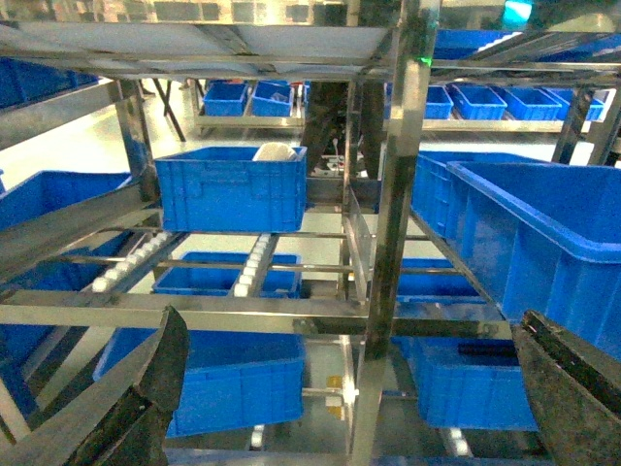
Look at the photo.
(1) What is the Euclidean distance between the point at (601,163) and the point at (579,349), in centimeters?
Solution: 131.4cm
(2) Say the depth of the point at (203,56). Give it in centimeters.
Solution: 63.8cm
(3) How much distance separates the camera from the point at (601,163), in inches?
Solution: 44.2in
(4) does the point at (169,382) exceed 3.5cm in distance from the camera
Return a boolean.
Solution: true
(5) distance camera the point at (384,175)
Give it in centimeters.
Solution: 48.4cm
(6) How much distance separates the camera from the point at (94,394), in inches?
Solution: 2.8in
